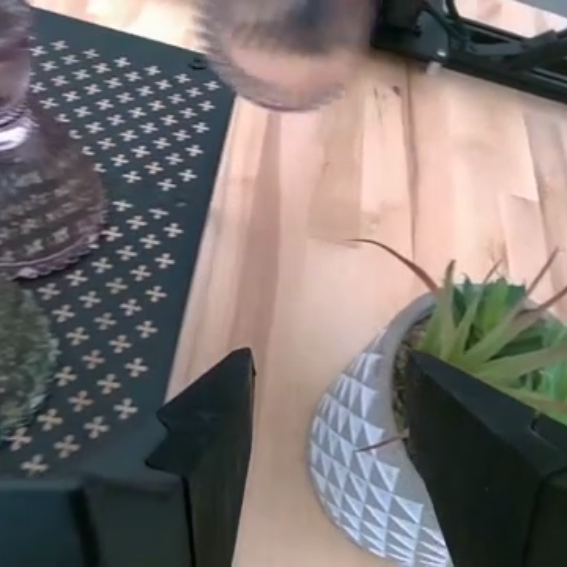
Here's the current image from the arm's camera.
Q1. How far forward, along the gripper's axis, is the plant at column 550, row 361 from the tips of the jaws?
A) 2.0in
B) 3.5in
C) 1.2in
A1. B) 3.5in

Q2. Left or right: where is the plant at column 550, row 361 relative to the jaws?
A) left
B) right
A2. B) right

